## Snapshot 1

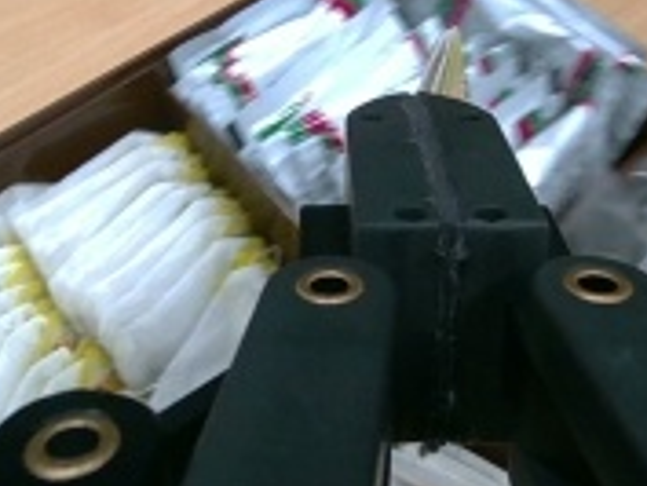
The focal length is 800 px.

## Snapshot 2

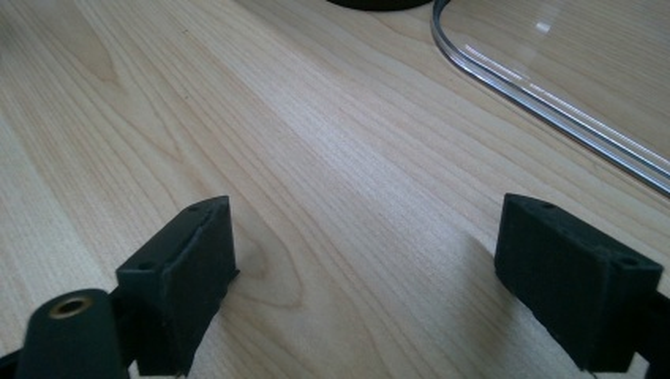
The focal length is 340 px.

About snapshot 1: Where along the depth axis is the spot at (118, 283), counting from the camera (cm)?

23.7 cm.

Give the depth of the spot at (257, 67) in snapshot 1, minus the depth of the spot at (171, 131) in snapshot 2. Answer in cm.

13.0 cm.

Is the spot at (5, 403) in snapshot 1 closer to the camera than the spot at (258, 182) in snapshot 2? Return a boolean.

False

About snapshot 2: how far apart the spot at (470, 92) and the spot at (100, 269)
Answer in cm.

14.3 cm.

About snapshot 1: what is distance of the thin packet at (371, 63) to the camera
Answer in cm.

26.8 cm.

